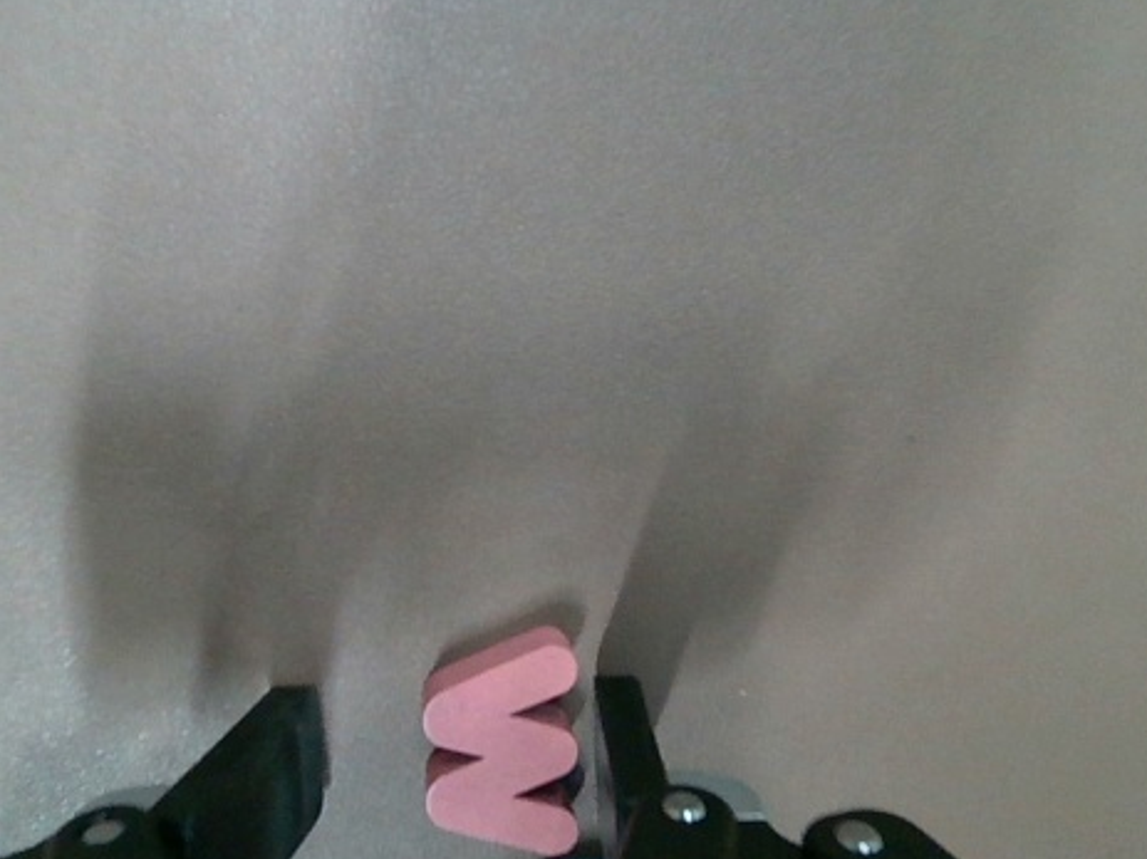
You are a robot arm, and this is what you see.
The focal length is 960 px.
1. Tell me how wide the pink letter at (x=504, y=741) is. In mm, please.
23
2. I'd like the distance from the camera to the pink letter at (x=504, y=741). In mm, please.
148
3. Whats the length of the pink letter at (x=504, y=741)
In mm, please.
33
